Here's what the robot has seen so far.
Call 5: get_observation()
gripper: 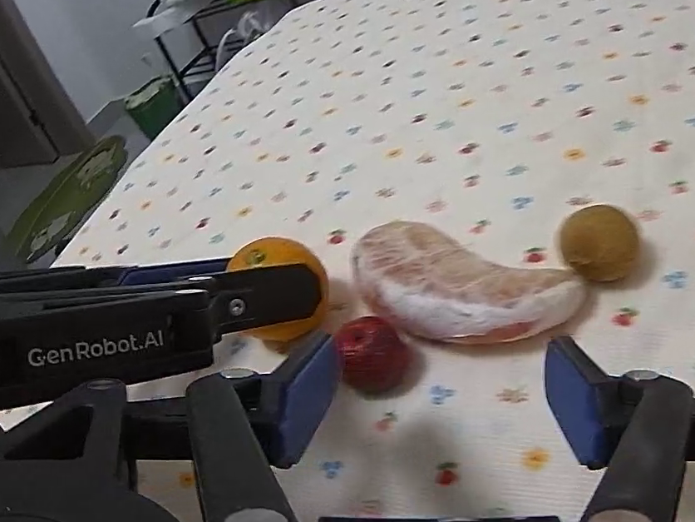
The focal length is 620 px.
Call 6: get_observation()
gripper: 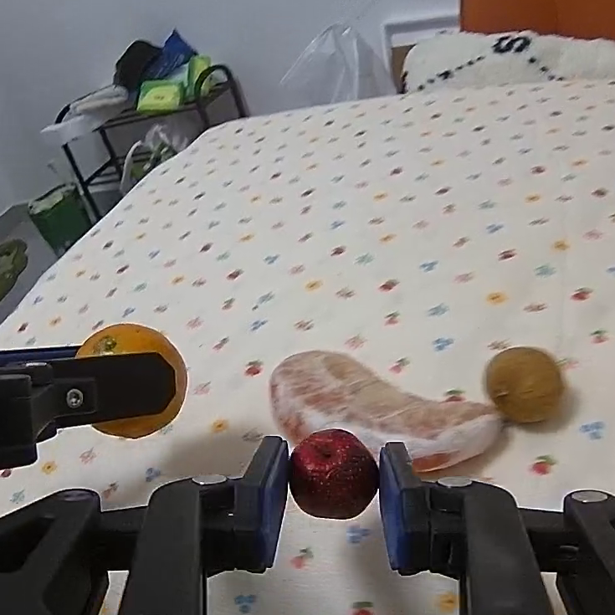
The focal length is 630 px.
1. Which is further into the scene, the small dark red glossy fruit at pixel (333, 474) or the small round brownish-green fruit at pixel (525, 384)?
small round brownish-green fruit
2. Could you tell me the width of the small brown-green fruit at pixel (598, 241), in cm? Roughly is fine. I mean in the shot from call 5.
3
